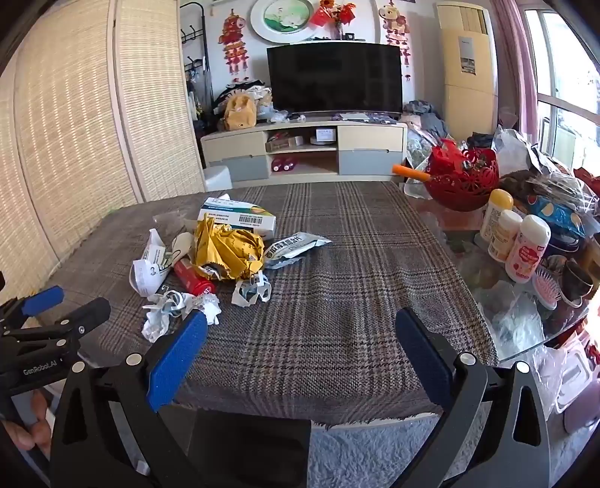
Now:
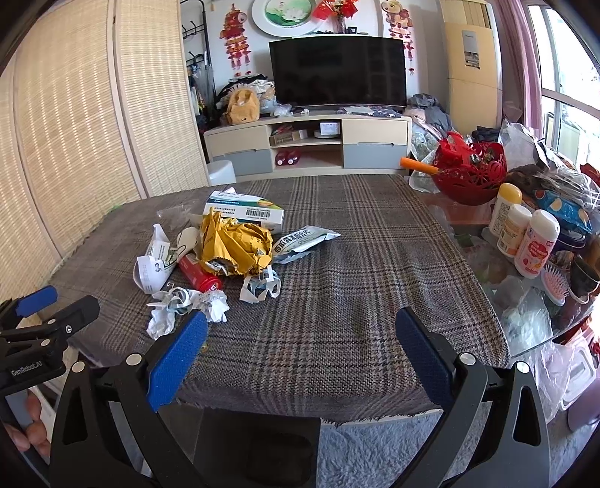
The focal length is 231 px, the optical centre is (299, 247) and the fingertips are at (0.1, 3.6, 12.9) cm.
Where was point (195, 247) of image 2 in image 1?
[189, 252]
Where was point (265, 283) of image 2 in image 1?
[256, 287]
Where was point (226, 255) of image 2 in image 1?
[218, 260]
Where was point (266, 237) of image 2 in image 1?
[257, 243]
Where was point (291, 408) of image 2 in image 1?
[280, 409]
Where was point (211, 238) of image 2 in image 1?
[205, 244]
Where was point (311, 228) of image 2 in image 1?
[302, 235]
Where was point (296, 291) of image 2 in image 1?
[286, 296]
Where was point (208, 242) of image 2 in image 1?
[202, 247]
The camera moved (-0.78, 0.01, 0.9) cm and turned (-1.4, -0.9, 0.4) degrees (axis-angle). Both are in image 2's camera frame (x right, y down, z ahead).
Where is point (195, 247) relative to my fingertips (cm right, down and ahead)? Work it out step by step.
Match in image 1: (189, 252)
Lens distortion: small
Corrected for the turn = (189, 252) rotated by (1.4, 0.9, -0.4) degrees = (193, 247)
Disparity in x = 193 - 195 = -2 px, too small to triangulate
Depth ~ 30.2 cm
Right of the camera ~ -14.7 cm
Down from the camera ~ 0.1 cm
From the fingertips = (right, down, depth) - fingertips = (-14.7, 0.1, 30.2) - (0.1, 3.6, 12.9) = (-14.8, -3.5, 17.3) cm
Would closing now pinch that exact spot? no
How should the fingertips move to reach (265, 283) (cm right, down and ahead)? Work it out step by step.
Match in image 1: (256, 287)
Lens distortion: small
Corrected for the turn = (256, 287) rotated by (1.4, 0.9, -0.4) degrees = (260, 281)
Disparity in x = 260 - 265 = -5 px, too small to triangulate
Depth ~ 26.7 cm
Right of the camera ~ -4.0 cm
Down from the camera ~ 4.3 cm
From the fingertips = (right, down, depth) - fingertips = (-4.0, 4.3, 26.7) - (0.1, 3.6, 12.9) = (-4.1, 0.7, 13.8) cm
Would closing now pinch that exact spot? no
